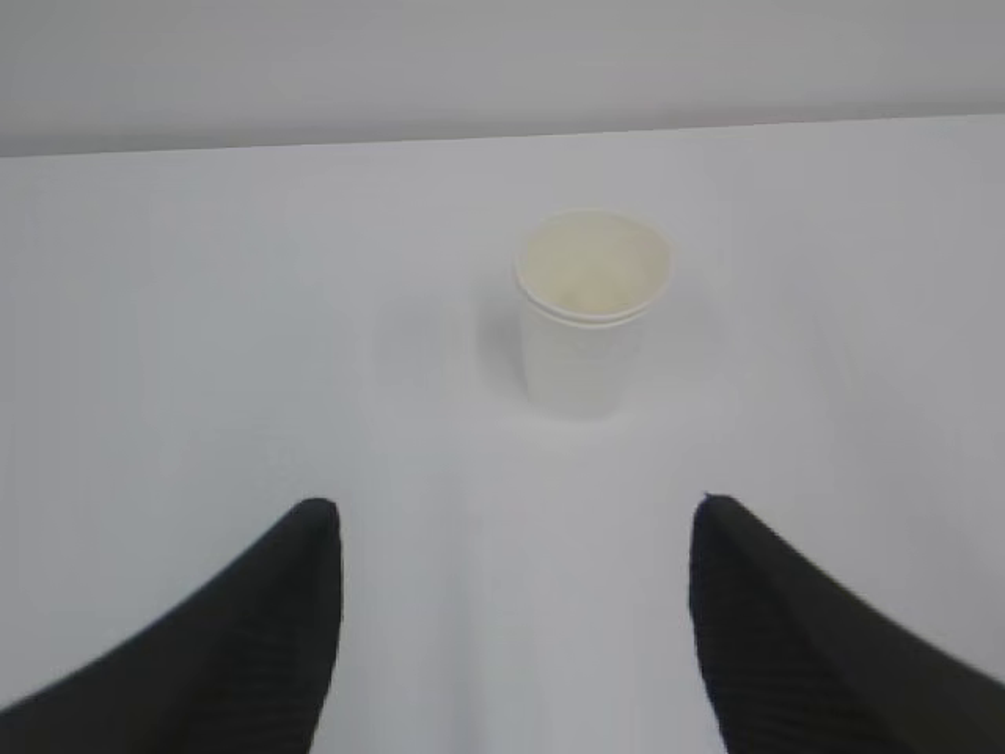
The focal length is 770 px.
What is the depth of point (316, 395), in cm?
39.4
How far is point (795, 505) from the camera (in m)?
0.357
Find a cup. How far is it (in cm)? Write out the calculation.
Pixel: (591, 267)
Endpoints: (539, 404), (613, 214)
Apparent span = √((613 − 539)² + (404 − 214)²) = 204 px
Actual span ≈ 9.8 cm
Distance from the camera = focal length × actual span ÷ apparent span = 770 × 9.8 ÷ 204 = 37.0 cm
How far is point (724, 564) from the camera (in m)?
0.102
